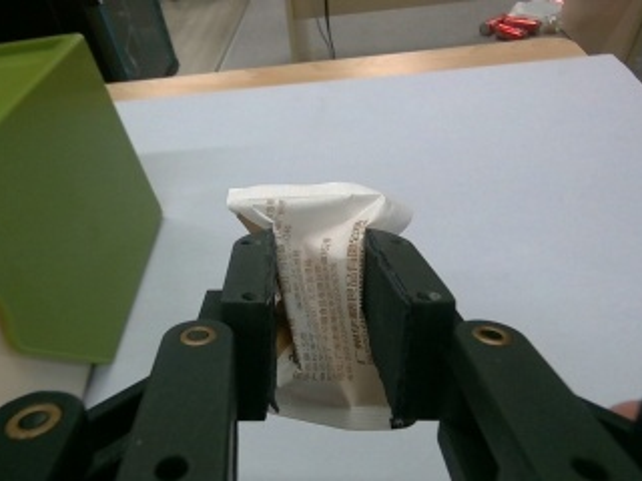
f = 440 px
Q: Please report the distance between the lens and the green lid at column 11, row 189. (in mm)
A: 156
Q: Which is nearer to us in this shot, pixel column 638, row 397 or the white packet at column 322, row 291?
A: white packet at column 322, row 291
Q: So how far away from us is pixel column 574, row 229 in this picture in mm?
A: 263
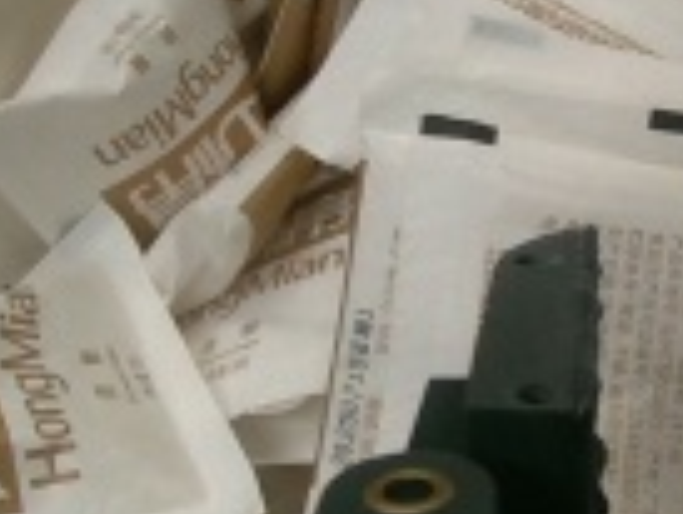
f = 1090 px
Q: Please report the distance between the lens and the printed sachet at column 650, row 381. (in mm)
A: 121
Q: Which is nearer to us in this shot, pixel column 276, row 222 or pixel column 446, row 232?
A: pixel column 446, row 232
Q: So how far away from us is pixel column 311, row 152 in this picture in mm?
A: 172
